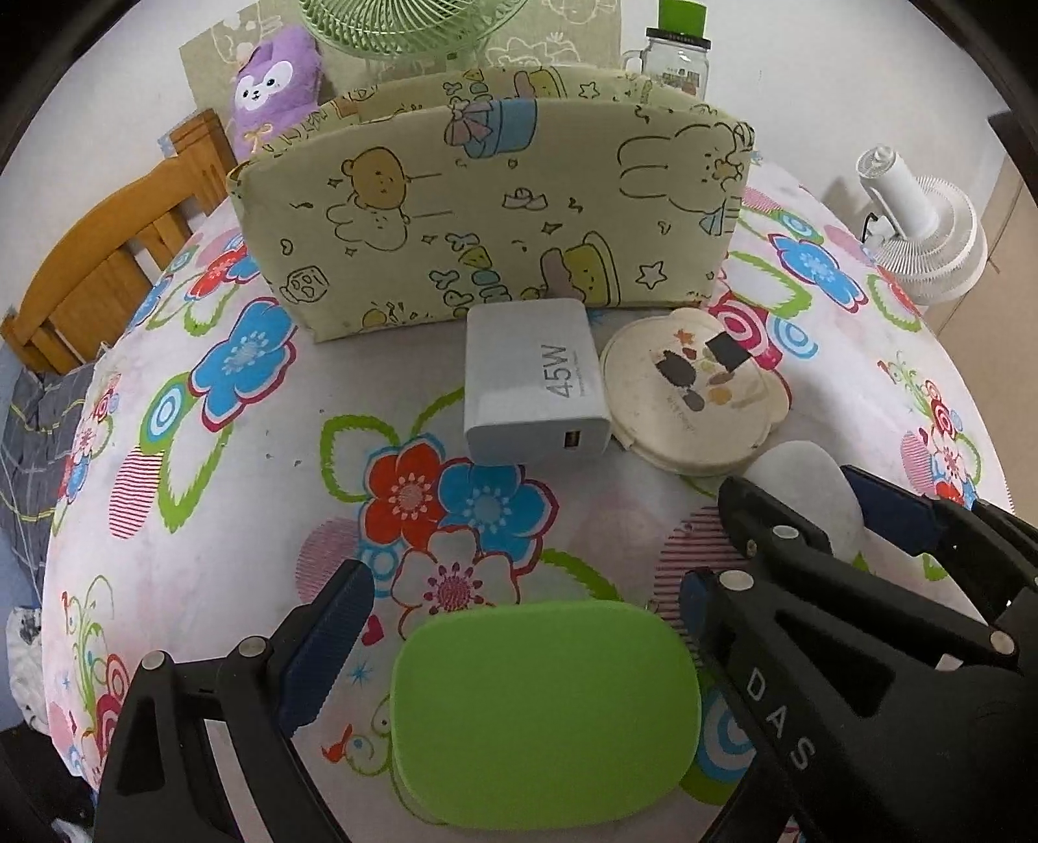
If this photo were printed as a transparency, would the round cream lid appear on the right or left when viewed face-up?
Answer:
right
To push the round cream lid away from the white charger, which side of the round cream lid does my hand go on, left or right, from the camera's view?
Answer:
left
